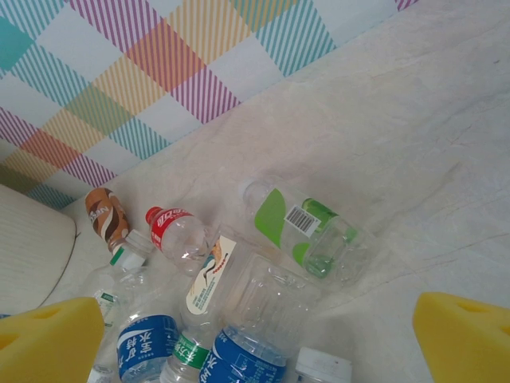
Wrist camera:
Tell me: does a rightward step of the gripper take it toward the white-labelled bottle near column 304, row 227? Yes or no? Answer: Yes
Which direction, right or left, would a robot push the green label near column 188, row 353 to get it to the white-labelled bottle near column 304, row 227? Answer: Right
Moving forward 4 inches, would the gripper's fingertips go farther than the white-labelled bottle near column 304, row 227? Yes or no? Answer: No
